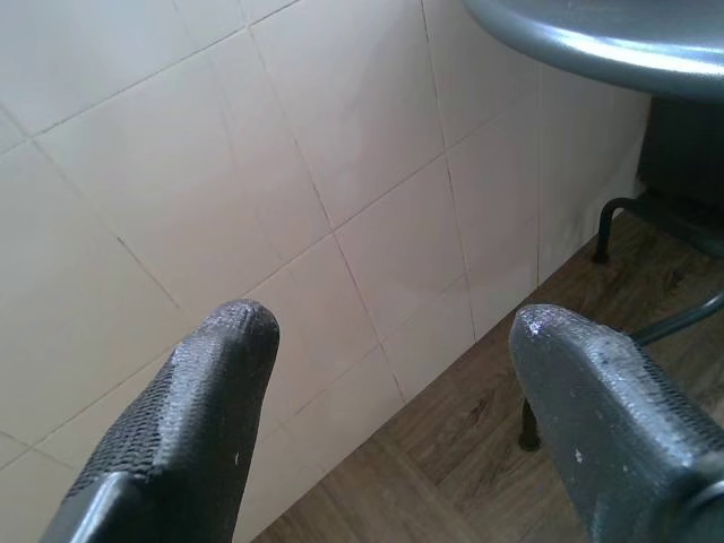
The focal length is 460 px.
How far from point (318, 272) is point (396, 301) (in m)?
0.177

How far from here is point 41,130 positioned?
357 millimetres

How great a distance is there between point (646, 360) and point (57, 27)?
419 millimetres

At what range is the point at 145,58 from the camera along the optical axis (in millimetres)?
372

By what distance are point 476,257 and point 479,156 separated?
7.70 inches

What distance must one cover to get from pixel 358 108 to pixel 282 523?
710mm

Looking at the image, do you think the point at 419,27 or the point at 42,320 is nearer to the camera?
the point at 42,320

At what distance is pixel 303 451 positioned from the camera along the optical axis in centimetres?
79.7

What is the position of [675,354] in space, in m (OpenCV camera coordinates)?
(0.572, 0.155, 0.845)

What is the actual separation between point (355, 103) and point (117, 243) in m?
0.282

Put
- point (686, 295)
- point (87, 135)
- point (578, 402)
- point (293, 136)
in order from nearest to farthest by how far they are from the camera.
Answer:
point (578, 402)
point (87, 135)
point (293, 136)
point (686, 295)

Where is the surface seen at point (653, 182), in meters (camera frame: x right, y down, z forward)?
(0.626, -0.191, 0.999)

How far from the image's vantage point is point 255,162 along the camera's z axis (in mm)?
471

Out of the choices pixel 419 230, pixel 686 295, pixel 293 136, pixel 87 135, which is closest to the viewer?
pixel 87 135

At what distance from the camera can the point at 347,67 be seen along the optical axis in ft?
1.567

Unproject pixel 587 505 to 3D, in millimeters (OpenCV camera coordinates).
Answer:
(35, 37, 71)

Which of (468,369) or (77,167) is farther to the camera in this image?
(468,369)

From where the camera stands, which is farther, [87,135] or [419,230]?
[419,230]

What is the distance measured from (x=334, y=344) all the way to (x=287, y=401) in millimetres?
112

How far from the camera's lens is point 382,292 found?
694 mm

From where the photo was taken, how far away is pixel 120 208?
419 millimetres

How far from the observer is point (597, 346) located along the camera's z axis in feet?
0.238

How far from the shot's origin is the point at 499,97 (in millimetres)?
629
